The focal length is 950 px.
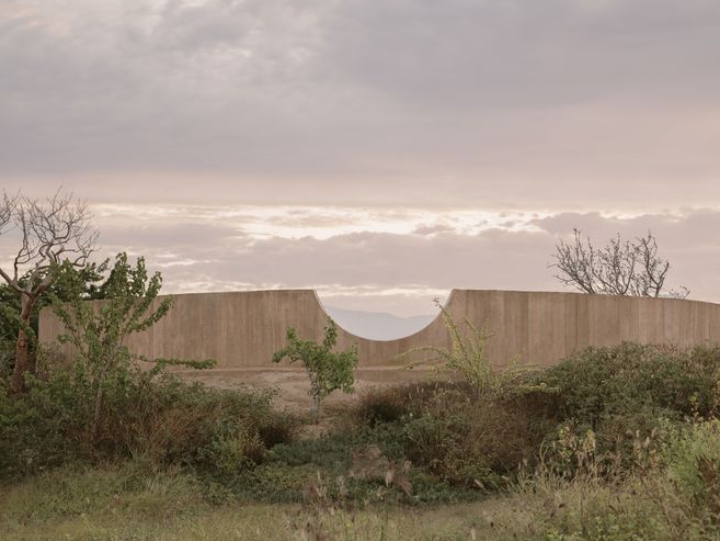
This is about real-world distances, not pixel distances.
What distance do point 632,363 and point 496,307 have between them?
4.69 meters

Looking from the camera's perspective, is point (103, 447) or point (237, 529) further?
point (103, 447)

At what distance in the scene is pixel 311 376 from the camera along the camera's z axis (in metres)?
12.1

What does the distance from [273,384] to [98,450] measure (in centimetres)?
495

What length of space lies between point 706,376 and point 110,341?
6.62 meters

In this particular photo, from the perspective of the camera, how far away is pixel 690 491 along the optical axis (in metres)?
4.64

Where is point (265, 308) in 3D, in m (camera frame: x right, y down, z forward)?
(-1.56, 0.64, 15.85)

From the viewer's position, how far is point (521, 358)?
15575 mm

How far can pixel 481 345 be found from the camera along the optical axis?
1181cm

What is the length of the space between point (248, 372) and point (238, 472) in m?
6.26

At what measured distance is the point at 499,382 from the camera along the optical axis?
11057mm

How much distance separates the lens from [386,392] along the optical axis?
11425 mm

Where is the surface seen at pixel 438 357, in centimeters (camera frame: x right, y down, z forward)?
(126, 139, 1521)

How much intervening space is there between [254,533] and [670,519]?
3.22 metres

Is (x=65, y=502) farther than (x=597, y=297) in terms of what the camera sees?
No

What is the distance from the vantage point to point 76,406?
10.2 metres

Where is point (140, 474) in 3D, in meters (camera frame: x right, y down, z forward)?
(-2.06, 1.92, 8.96)

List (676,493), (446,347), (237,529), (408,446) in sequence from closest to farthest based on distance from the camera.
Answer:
(676,493)
(237,529)
(408,446)
(446,347)

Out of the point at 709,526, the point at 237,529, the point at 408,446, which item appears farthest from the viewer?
the point at 408,446

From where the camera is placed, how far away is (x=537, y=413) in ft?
35.3

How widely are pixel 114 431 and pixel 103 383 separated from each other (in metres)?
0.52

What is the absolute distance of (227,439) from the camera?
9.86 meters

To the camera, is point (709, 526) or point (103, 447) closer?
point (709, 526)
